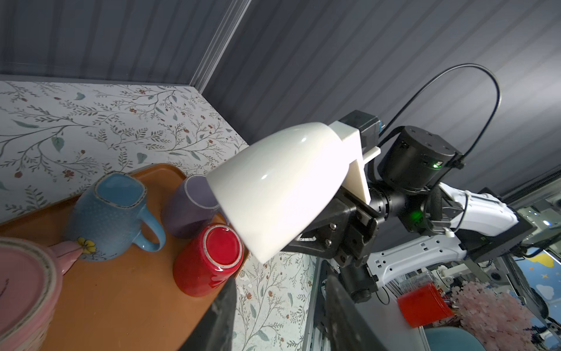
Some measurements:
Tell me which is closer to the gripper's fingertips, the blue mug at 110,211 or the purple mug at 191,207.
blue mug
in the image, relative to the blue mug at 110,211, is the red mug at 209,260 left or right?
right
